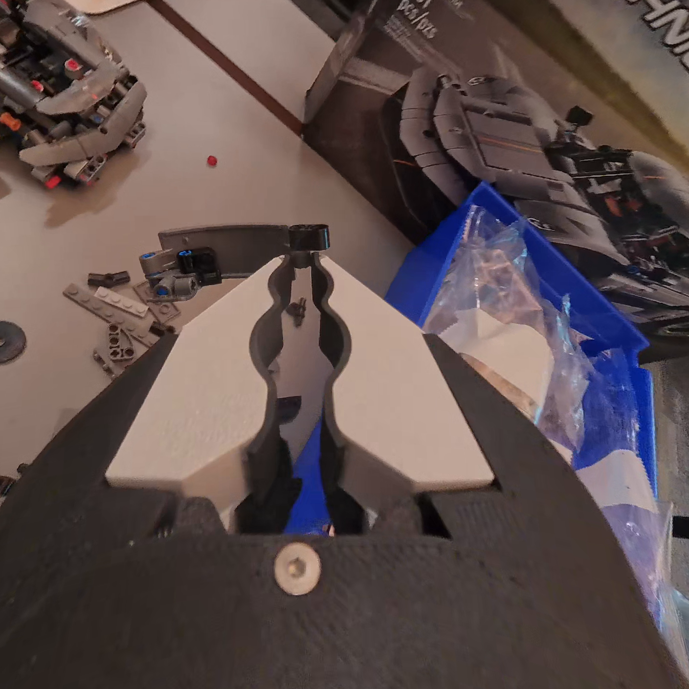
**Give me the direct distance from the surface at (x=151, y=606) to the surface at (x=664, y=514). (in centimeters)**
33.2cm

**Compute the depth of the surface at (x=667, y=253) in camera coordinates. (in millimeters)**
315mm

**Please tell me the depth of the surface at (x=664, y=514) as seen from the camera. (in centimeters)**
28.8cm

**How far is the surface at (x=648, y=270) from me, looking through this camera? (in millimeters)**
331mm

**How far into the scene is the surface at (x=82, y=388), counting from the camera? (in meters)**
0.216m

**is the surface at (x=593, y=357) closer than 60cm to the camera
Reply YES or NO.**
YES

